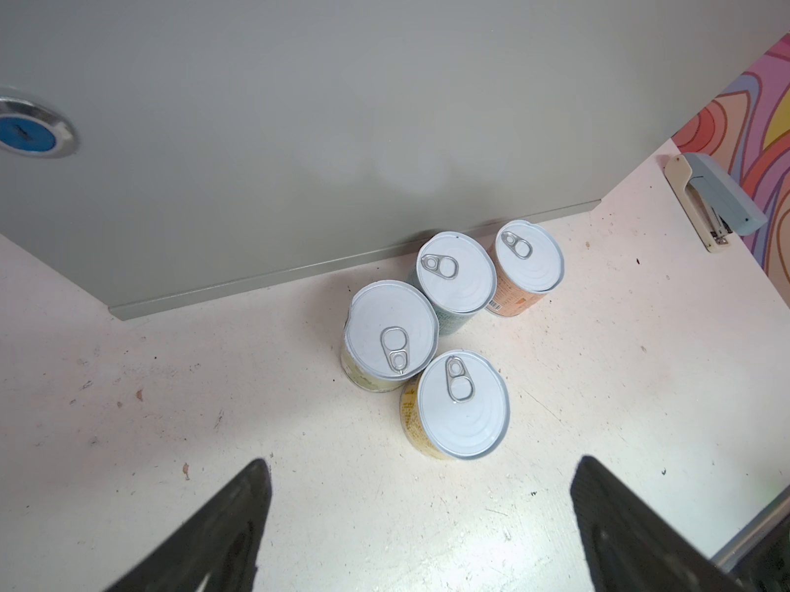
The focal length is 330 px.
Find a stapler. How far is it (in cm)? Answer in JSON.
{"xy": [722, 212], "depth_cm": 48.0}
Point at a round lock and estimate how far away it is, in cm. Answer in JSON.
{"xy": [28, 122], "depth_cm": 12.3}
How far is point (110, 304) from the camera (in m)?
0.242
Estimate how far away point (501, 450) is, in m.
0.305
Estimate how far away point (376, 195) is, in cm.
25.0
